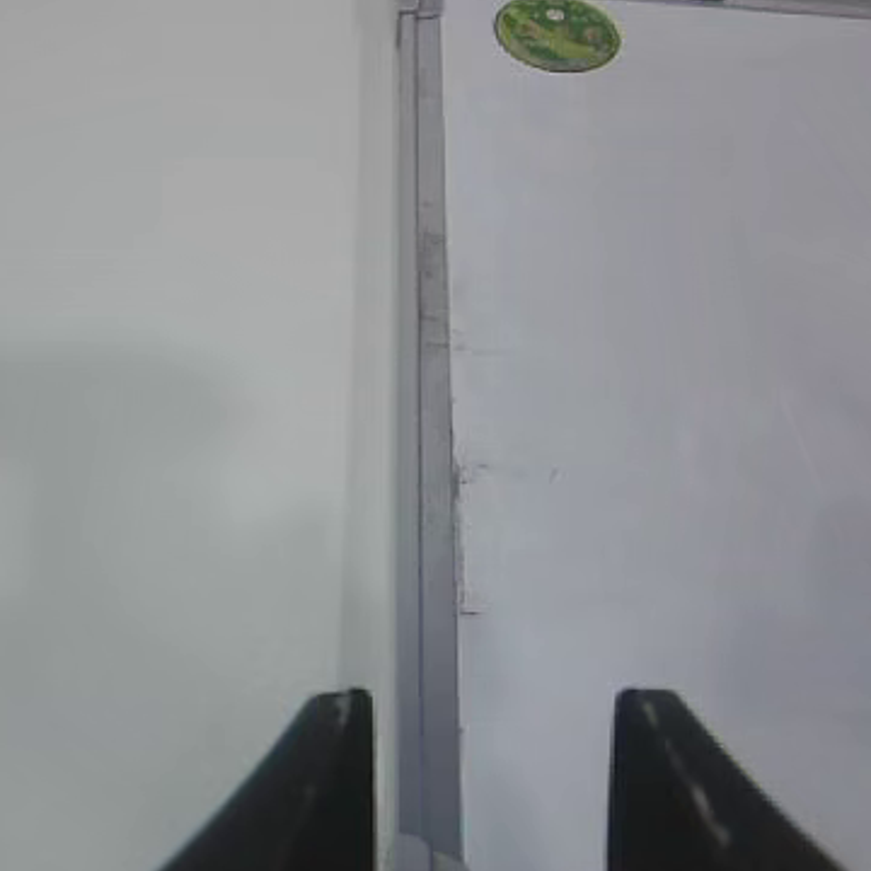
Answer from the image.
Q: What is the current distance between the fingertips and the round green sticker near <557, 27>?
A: 41.5 centimetres.
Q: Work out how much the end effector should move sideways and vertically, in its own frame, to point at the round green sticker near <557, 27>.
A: Right: 2.9 centimetres, then up: 6.4 centimetres.
